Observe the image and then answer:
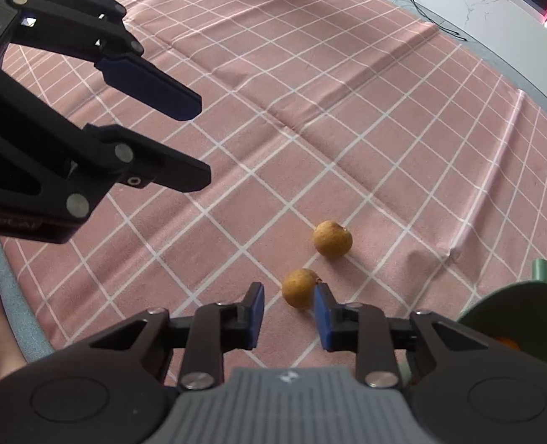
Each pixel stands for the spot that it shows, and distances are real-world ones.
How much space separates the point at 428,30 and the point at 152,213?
16.69 inches

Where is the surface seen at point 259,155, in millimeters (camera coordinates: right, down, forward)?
(-11, -52, 241)

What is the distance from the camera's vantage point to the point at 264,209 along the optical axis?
222 mm

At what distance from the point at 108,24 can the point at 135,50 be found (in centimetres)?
1.9

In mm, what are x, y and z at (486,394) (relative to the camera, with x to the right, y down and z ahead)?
(41, 34, 44)

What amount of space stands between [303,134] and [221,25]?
195mm

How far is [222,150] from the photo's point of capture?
24.1 cm

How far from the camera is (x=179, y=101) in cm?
14.0

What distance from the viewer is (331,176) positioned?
0.24m

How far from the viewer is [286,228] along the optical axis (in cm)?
21.7

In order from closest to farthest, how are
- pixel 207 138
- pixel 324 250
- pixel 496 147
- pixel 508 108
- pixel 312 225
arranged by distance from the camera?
pixel 324 250, pixel 312 225, pixel 207 138, pixel 496 147, pixel 508 108

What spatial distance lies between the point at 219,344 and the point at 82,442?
44mm

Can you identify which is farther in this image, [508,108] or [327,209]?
[508,108]

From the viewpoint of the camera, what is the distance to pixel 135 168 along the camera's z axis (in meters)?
0.10

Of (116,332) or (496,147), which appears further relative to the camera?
(496,147)

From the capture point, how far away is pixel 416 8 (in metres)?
1.14

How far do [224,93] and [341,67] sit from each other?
126mm

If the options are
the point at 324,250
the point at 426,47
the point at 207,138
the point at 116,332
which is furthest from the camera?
the point at 426,47

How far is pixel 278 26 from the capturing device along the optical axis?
32.1 cm

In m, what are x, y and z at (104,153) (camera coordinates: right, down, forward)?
(-0.052, -0.021, 0.085)

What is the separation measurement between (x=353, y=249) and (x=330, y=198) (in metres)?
0.04

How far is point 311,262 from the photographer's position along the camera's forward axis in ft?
0.68

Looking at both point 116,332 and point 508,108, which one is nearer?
point 116,332
